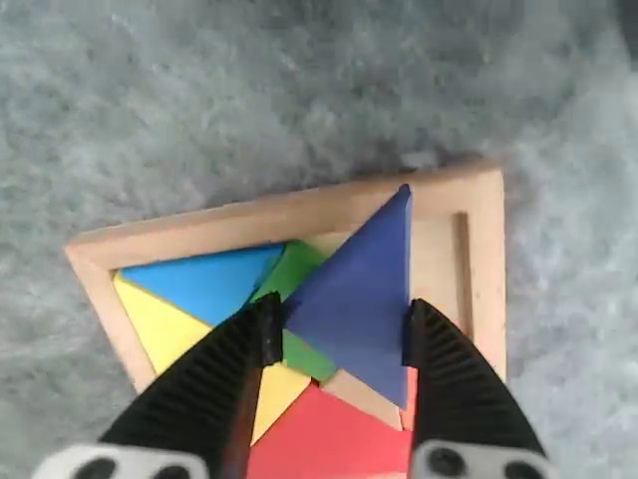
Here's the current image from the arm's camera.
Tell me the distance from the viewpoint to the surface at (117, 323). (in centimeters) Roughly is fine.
15 cm

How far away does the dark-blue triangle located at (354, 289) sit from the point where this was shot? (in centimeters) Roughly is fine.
12 cm

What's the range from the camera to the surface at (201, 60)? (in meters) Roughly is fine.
0.12 m

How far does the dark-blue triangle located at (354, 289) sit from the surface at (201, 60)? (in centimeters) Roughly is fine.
7 cm

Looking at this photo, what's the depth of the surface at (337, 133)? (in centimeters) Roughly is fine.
13 cm

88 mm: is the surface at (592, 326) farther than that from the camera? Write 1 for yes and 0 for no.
1

